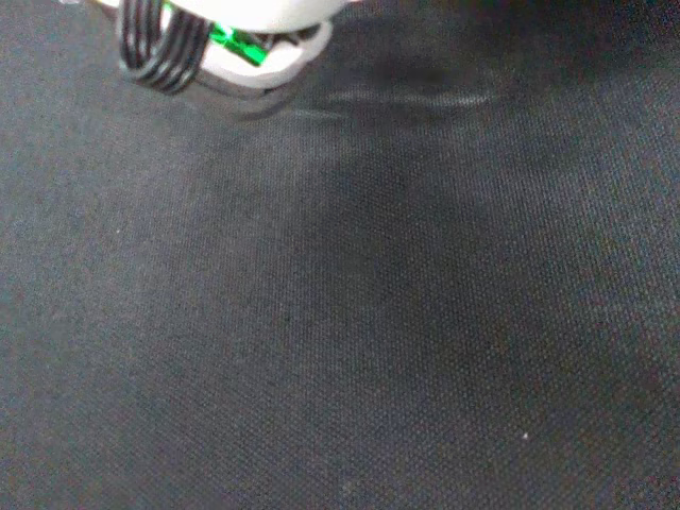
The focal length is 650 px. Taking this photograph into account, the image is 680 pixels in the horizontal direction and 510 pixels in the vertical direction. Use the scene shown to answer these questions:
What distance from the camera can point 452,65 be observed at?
14.8cm

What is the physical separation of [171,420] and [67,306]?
0.04m

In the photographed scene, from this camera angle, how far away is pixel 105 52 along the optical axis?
0.19 metres

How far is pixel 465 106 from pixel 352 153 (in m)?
0.03

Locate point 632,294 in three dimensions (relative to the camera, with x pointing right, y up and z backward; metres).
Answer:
(0.049, -0.007, -0.111)

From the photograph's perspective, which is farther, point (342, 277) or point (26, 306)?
point (26, 306)

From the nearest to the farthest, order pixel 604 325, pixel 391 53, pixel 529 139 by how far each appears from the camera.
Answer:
pixel 604 325
pixel 529 139
pixel 391 53

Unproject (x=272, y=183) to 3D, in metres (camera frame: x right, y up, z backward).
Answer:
(-0.016, 0.016, -0.146)

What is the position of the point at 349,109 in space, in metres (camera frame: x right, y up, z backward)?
(0.001, 0.034, -0.150)

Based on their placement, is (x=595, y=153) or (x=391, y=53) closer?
(x=595, y=153)

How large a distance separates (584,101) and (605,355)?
0.05m

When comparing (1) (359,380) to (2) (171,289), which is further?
(2) (171,289)

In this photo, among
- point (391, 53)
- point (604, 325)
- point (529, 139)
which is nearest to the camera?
point (604, 325)

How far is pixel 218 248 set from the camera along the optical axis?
0.14 metres

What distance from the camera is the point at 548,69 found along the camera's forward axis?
0.14 metres

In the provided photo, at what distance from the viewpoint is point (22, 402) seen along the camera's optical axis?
13.6 cm

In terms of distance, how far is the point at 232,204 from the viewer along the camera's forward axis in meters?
0.15

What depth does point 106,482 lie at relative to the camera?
4.79 inches

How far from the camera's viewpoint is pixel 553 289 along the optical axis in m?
0.12

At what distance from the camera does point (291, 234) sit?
13.8cm

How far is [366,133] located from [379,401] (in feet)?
0.20

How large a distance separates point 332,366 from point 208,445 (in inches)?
1.05

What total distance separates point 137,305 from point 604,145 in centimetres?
10.1
